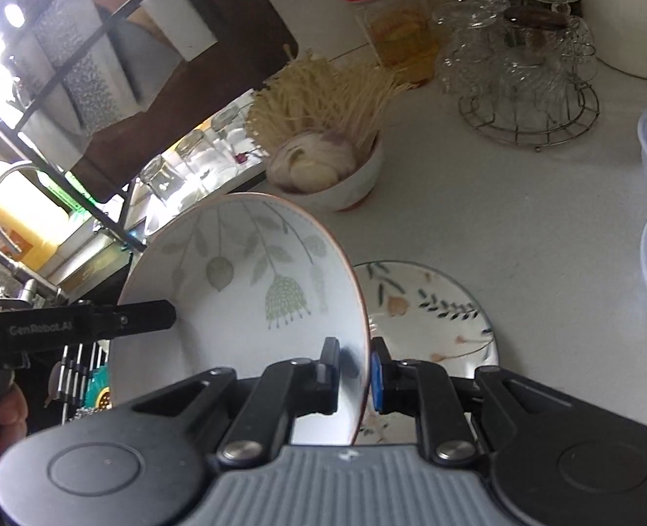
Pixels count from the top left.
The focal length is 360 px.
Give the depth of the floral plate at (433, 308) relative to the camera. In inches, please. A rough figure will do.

about 10 inches

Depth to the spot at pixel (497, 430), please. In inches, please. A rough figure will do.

about 3 inches

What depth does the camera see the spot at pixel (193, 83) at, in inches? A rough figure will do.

about 16 inches

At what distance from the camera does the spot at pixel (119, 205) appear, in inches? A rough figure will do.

about 20 inches

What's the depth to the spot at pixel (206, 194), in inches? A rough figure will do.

about 20 inches

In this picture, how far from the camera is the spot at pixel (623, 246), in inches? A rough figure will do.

about 9 inches

